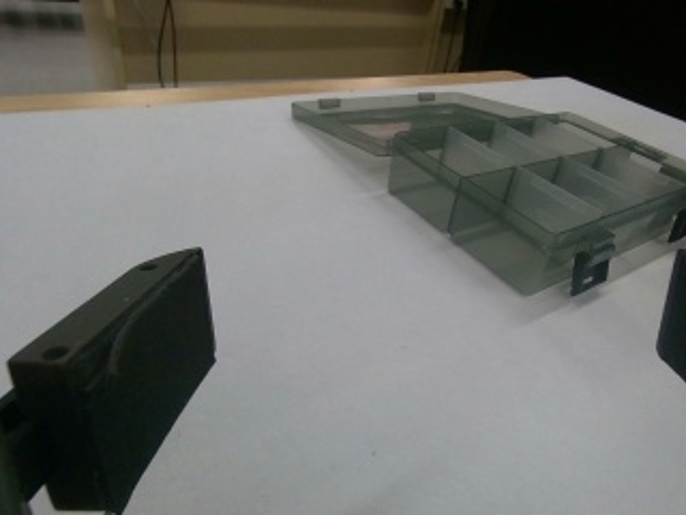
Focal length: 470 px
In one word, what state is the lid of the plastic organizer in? Open
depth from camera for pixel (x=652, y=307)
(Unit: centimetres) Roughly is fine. It's about 24 centimeters away.
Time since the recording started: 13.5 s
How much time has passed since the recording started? 13.5 seconds
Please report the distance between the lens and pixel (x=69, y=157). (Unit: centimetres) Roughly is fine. Pixel (x=69, y=157) sits about 31 centimeters away.
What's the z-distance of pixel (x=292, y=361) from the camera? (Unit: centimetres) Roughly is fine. About 19 centimeters from the camera.
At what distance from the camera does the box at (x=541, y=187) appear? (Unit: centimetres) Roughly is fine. Looks like 26 centimeters.
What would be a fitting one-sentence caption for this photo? A translucent grey compartment box sits on a white tabletop in front of a black gripper.
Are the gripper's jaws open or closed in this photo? The gripper is open, with its jaws spread wide apart.
